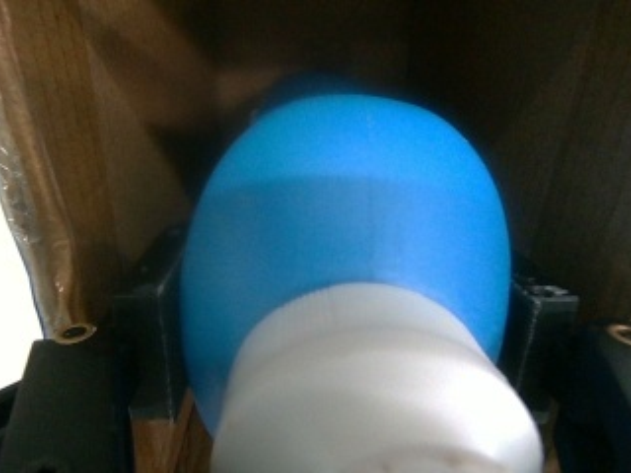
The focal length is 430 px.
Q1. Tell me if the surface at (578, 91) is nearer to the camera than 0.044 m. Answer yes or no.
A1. no

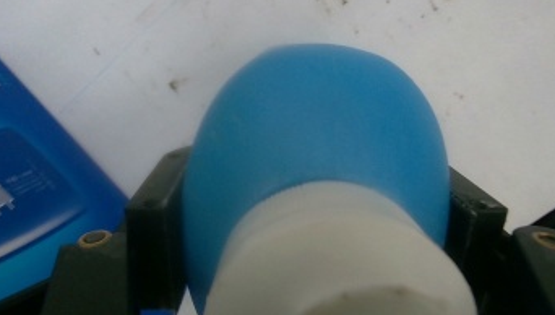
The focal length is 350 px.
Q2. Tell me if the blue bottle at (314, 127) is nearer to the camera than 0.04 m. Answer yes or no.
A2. no

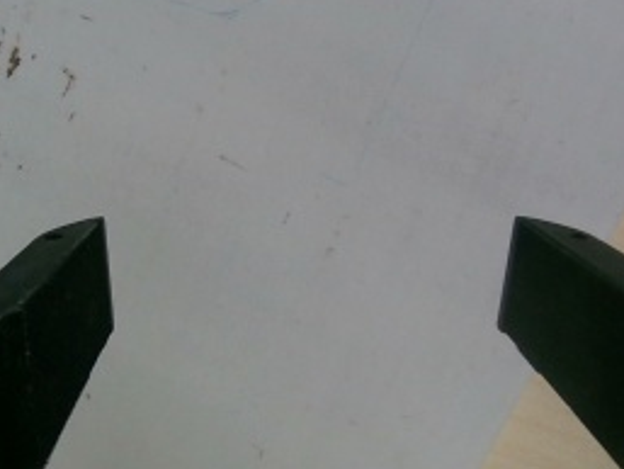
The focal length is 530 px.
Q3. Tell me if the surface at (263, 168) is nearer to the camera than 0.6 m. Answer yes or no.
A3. yes

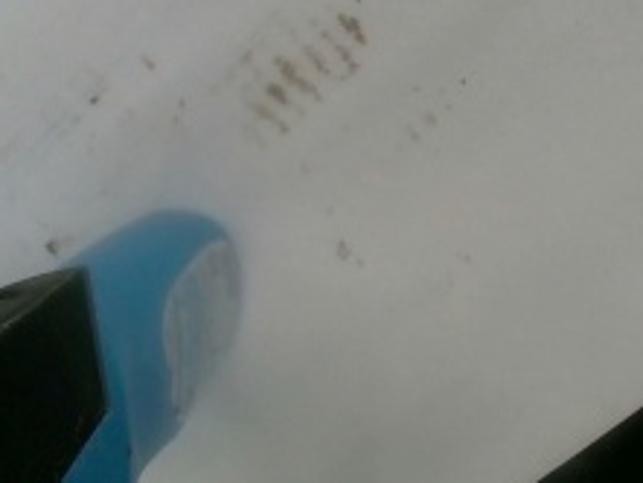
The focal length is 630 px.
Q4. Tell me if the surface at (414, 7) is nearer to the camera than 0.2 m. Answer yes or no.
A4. no

